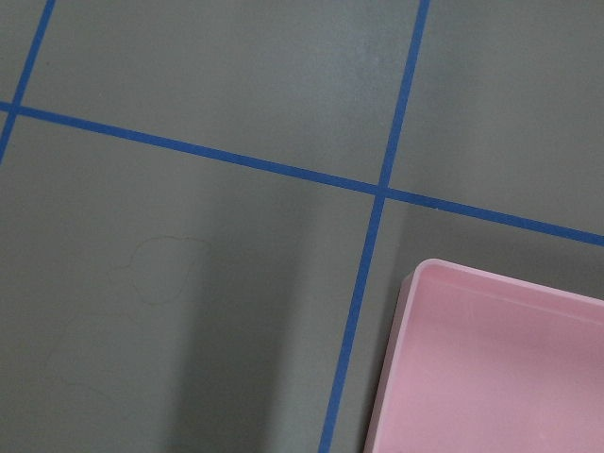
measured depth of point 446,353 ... 0.413 metres
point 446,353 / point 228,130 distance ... 0.309 metres
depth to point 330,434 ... 0.412 metres
